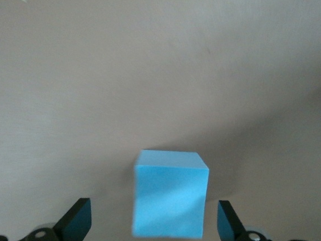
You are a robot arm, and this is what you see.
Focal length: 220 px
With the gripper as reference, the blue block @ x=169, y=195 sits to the right.
